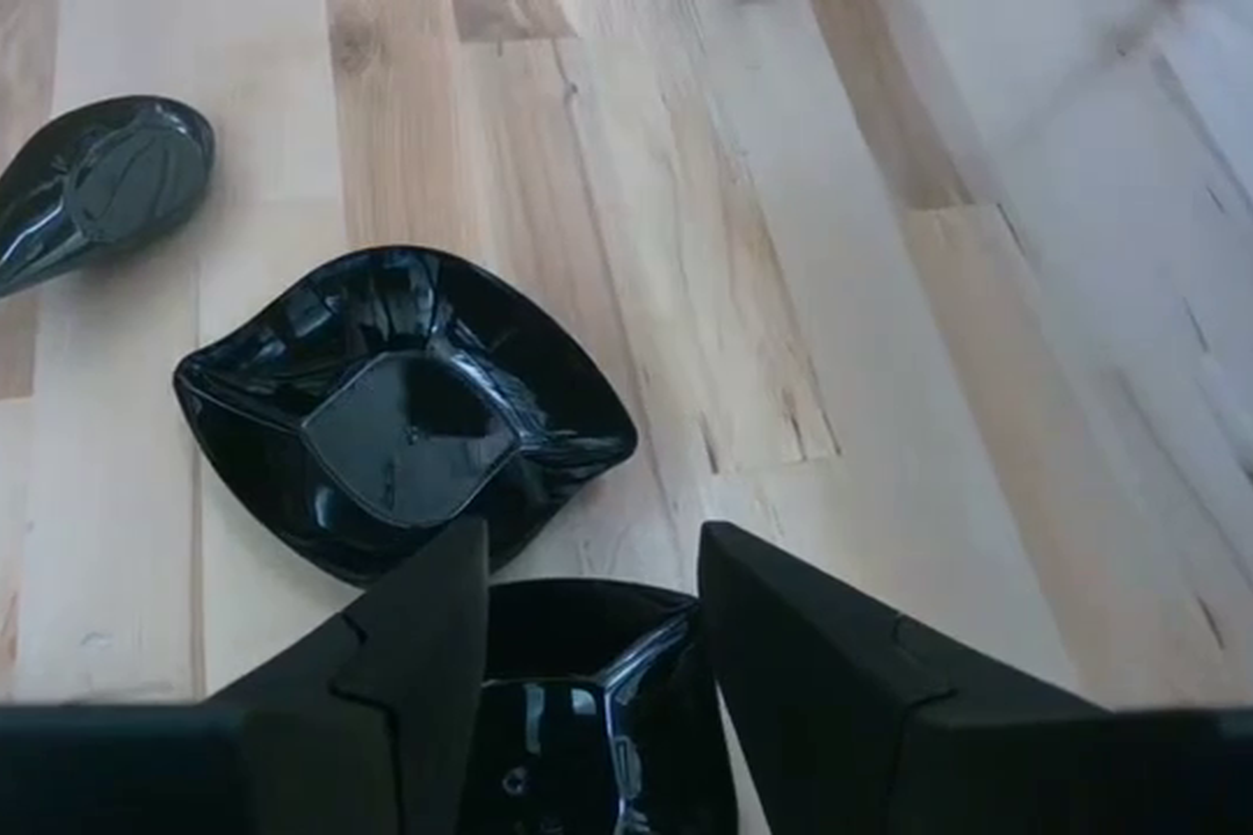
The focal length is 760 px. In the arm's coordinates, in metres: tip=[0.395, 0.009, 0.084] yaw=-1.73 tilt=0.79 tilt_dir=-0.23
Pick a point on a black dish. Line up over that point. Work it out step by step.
Black dish: pixel (558, 699)
Where the gripper would land: (555, 621)
Error right in the picture: about 0.001 m
Error up in the picture: about -0.016 m
Picture right, in the arm's axes = (cos(yaw), sin(yaw)) = (cos(-1.73), sin(-1.73)) = (-0.159, -0.987)
Picture up, in the arm's axes = (-sin(yaw), cos(yaw)) = (0.987, -0.159)
Move = error right * picture right + error up * picture up = 0.001 * (-0.159, -0.987) + (-0.016) * (0.987, -0.159) = (-0.016, 0.002) m
Goal = tip + move = (0.395, 0.009) + (-0.016, 0.002) = (0.379, 0.011) m
Length of the move = sqrt((-0.016)^2 + 0.002^2) = 0.016 m
Already lined up (within 0.02 m)? 0.016 < 0.02, so yes
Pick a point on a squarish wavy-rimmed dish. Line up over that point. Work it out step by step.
Squarish wavy-rimmed dish: pixel (402, 411)
Where the gripper would land: (555, 621)
Error right in the picture: about -0.036 m
Error up in the picture: about 0.050 m
Picture right, in the arm's axes = (cos(yaw), sin(yaw)) = (cos(-1.73), sin(-1.73)) = (-0.159, -0.987)
Picture up, in the arm's axes = (-sin(yaw), cos(yaw)) = (0.987, -0.159)
Move = error right * picture right + error up * picture up = -0.036 * (-0.159, -0.987) + 0.050 * (0.987, -0.159) = (0.055, 0.028) m
Goal = tip + move = (0.395, 0.009) + (0.055, 0.028) = (0.450, 0.037) m
Length of the move = sqrt(0.055^2 + 0.028^2) = 0.062 m
Already lined up (within 0.02 m)? 0.062 >= 0.02, so no
